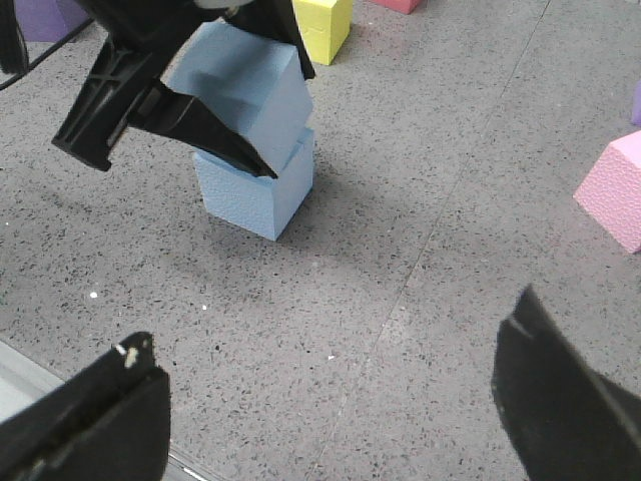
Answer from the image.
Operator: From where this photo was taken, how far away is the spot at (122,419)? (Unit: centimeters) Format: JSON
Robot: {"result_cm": 9.5}
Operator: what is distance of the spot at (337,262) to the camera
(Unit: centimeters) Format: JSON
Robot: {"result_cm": 34.8}
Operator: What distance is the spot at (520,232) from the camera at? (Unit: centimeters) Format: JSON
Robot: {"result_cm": 36.9}
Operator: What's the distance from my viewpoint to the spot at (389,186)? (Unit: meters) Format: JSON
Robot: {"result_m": 0.392}
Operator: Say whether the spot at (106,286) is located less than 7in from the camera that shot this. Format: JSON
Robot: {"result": false}
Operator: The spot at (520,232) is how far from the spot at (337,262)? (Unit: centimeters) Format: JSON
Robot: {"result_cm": 14.0}
